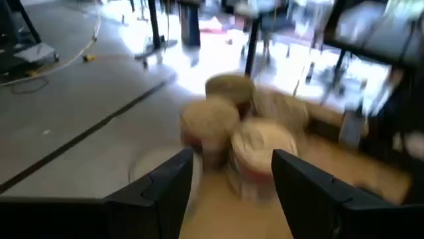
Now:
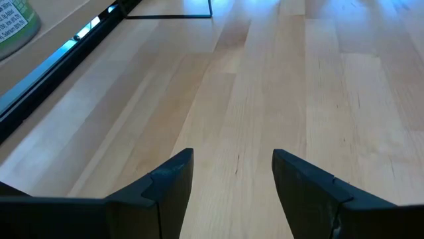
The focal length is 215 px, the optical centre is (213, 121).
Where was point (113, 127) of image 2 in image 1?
out of view
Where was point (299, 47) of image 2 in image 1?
out of view
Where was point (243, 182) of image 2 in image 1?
out of view
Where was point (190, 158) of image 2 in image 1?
on the gripper
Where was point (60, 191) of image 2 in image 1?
out of view
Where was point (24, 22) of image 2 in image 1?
out of view
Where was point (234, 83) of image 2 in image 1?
out of view
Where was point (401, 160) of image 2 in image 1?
out of view
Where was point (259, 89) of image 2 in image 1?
out of view
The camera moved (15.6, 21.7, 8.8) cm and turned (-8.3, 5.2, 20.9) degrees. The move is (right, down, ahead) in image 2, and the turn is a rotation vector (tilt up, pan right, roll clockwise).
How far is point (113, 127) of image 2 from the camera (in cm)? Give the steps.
Match in image 1: out of view, so can't triangulate
Estimated depth: about 27.3 cm
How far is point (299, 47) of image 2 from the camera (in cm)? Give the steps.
Match in image 1: out of view, so can't triangulate
Estimated depth: about 32.3 cm
